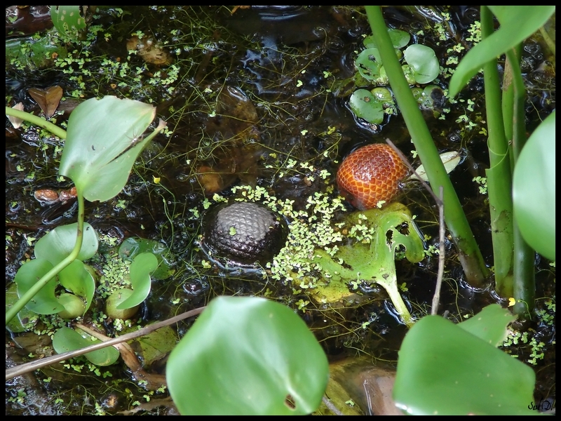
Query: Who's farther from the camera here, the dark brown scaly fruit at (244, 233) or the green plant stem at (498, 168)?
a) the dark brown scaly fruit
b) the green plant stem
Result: a) the dark brown scaly fruit
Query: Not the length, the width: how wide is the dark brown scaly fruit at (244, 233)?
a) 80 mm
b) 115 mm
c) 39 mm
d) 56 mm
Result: c) 39 mm
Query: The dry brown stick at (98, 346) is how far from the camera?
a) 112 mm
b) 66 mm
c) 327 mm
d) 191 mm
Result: c) 327 mm
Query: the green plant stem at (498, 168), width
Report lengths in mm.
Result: 12 mm.
